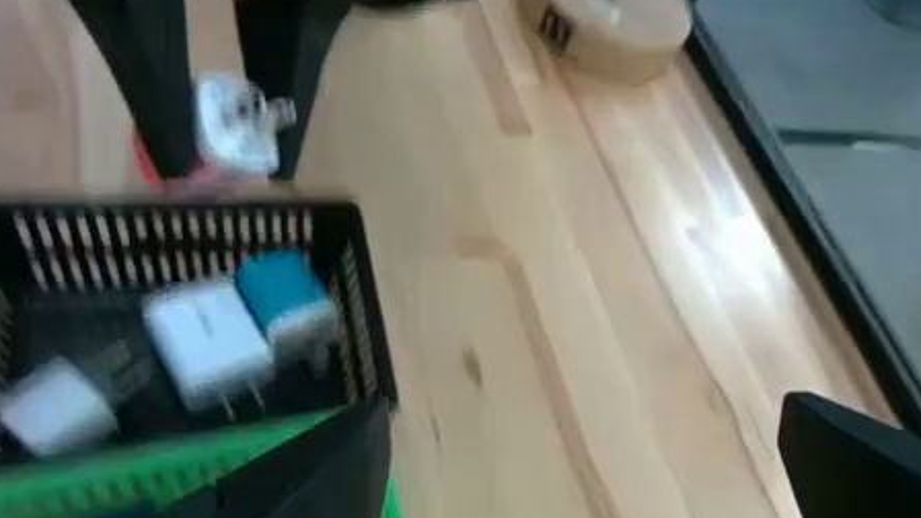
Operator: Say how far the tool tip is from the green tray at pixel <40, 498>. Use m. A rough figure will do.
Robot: approx. 0.21 metres
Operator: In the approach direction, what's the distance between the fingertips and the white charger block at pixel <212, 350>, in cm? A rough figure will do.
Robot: approx. 16 centimetres
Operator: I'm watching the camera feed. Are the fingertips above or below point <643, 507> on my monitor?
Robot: above
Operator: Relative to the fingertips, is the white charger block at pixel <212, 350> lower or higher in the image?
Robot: higher
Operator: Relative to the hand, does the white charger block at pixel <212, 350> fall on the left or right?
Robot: left
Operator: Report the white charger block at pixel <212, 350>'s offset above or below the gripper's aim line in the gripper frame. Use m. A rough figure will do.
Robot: down 0.06 metres
